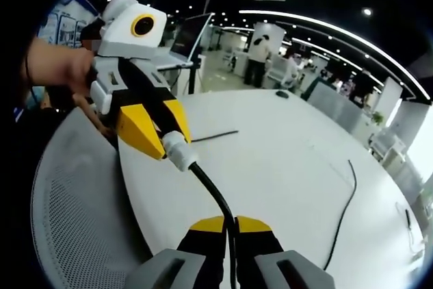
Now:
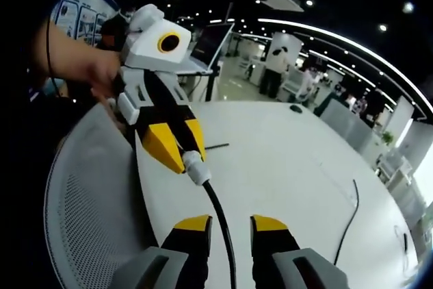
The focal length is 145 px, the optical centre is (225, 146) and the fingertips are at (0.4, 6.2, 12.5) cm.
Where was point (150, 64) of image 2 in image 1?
[124, 50]
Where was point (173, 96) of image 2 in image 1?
[149, 79]
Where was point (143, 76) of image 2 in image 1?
[117, 63]
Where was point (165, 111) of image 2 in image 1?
[141, 94]
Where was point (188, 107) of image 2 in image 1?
[167, 88]
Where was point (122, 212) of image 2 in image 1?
[111, 219]
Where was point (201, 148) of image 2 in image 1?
[184, 130]
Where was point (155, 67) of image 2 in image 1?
[130, 53]
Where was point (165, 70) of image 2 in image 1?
[141, 57]
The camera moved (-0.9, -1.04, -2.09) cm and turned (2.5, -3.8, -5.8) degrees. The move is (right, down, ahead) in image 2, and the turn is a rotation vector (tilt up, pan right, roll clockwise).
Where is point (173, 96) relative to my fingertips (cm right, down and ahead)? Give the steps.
Same point in image 1: (149, 79)
Lens distortion: too large to triangulate
Estimated depth ≈ 15.2 cm
Right of the camera ≈ -6.0 cm
Down from the camera ≈ -5.7 cm
From the fingertips = (right, down, depth) − fingertips = (-6.0, -5.7, 15.2) − (0.4, 6.2, 12.5) = (-6.4, -11.9, 2.7) cm
Between the fingers? no
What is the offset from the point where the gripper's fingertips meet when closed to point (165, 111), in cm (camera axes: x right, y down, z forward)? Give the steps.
Same point in image 1: (141, 94)
Lens distortion: too large to triangulate
Estimated depth ≈ 14.7 cm
Right of the camera ≈ -6.6 cm
Down from the camera ≈ -3.8 cm
From the fingertips = (right, down, depth) − fingertips = (-6.6, -3.8, 14.7) − (0.4, 6.2, 12.5) = (-7.0, -10.0, 2.2) cm
Between the fingers? no
